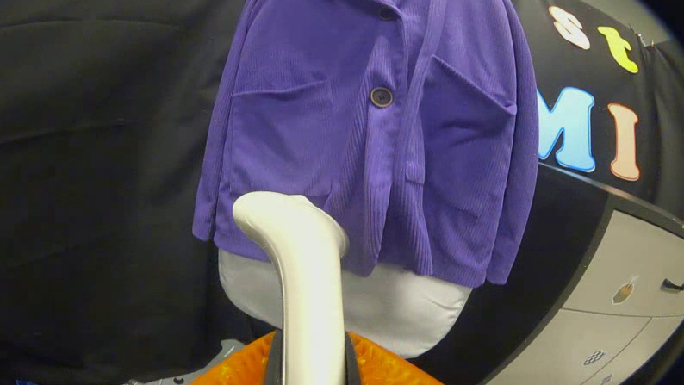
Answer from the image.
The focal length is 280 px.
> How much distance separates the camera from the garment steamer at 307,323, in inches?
4.4 in
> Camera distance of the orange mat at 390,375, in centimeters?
8.9 cm
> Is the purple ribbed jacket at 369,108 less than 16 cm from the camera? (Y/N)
N
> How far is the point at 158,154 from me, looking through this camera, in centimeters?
68.8 cm
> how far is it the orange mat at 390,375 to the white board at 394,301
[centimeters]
19.2 cm
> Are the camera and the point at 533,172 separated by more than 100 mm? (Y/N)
Y
